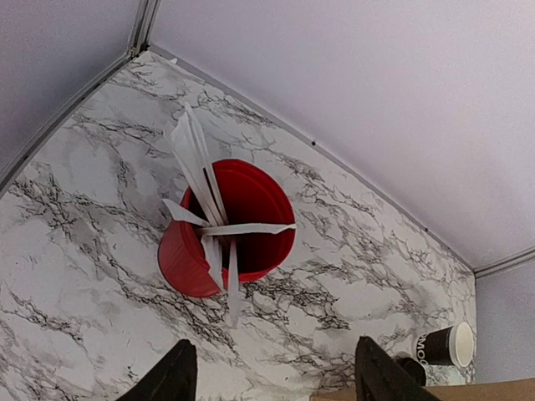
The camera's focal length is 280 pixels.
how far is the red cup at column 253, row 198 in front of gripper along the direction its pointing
20.0 centimeters.
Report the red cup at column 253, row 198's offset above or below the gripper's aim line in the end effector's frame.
2.5 centimeters down.
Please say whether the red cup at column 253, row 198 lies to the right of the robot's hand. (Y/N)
N.
